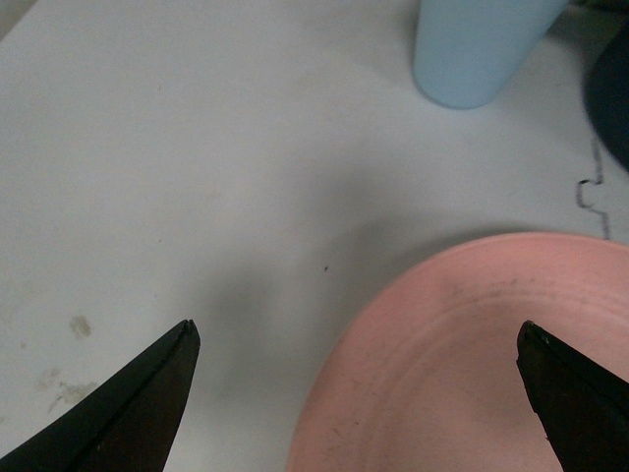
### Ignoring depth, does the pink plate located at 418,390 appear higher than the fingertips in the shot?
No.

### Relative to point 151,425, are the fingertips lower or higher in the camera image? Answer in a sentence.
The fingertips are higher in the camera image.

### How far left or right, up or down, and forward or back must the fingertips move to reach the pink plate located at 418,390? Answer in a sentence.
Expressed in the hand's own frame, the displacement to the pink plate located at 418,390 is 3.6 centimetres to the right, 7.2 centimetres down and 3.7 centimetres forward.

